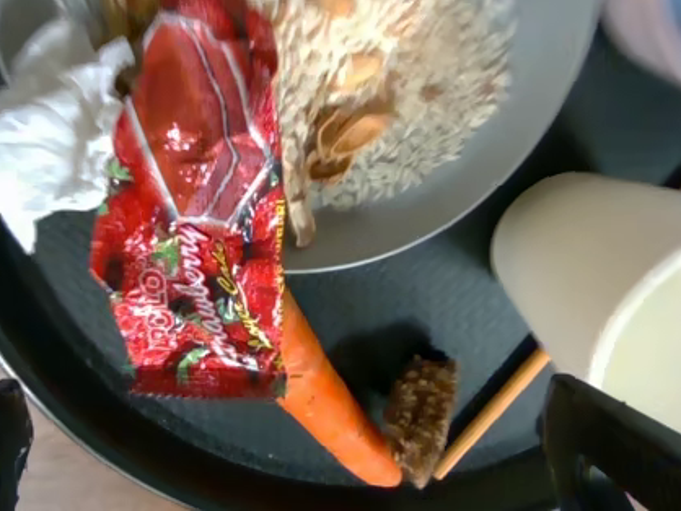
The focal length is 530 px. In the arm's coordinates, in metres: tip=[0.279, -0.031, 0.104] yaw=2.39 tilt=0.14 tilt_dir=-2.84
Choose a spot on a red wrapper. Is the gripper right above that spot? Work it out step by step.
Red wrapper: pixel (201, 202)
Where the gripper would land: (271, 270)
Offset right in the image ≈ -0.019 m
Offset up in the image ≈ 0.020 m
Image right, in the arm's axes = (cos(yaw), sin(yaw)) = (cos(2.39), sin(2.39)) = (-0.731, 0.683)
Image up, in the arm's axes = (-sin(yaw), cos(yaw)) = (-0.683, -0.731)
Move = offset right × image right + offset up × image up = -0.019 × (-0.731, 0.683) + 0.020 × (-0.683, -0.731) = (0.000, -0.028) m
Goal = tip + move = (0.279, -0.031) + (0.000, -0.028) = (0.279, -0.059) m
Length of the move = √(0.000² + (-0.028)²) = 0.028 m
Lined up (within 0.02 m)? 0.028 ≥ 0.02, so no
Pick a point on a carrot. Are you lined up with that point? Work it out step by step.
Carrot: pixel (329, 407)
Where the gripper would land: (271, 270)
Offset right in the image ≈ 0.024 m
Offset up in the image ≈ -0.072 m
Image right, in the arm's axes = (cos(yaw), sin(yaw)) = (cos(2.39), sin(2.39)) = (-0.731, 0.683)
Image up, in the arm's axes = (-sin(yaw), cos(yaw)) = (-0.683, -0.731)
Move = offset right × image right + offset up × image up = 0.024 × (-0.731, 0.683) + (-0.072) × (-0.683, -0.731) = (0.032, 0.069) m
Goal = tip + move = (0.279, -0.031) + (0.032, 0.069) = (0.311, 0.038) m
Length of the move = √(0.032² + 0.069²) = 0.076 m
Lined up (within 0.02 m)? 0.076 ≥ 0.02, so no
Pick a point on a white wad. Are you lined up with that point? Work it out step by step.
White wad: pixel (36, 153)
Where the gripper would land: (271, 270)
Offset right in the image ≈ -0.062 m
Offset up in the image ≈ 0.034 m
Image right, in the arm's axes = (cos(yaw), sin(yaw)) = (cos(2.39), sin(2.39)) = (-0.731, 0.683)
Image up, in the arm's axes = (-sin(yaw), cos(yaw)) = (-0.683, -0.731)
Move = offset right × image right + offset up × image up = -0.062 × (-0.731, 0.683) + 0.034 × (-0.683, -0.731) = (0.022, -0.067) m
Goal = tip + move = (0.279, -0.031) + (0.022, -0.067) = (0.301, -0.098) m
Length of the move = √(0.022² + (-0.067)²) = 0.071 m
Lined up (within 0.02 m)? 0.071 ≥ 0.02, so no
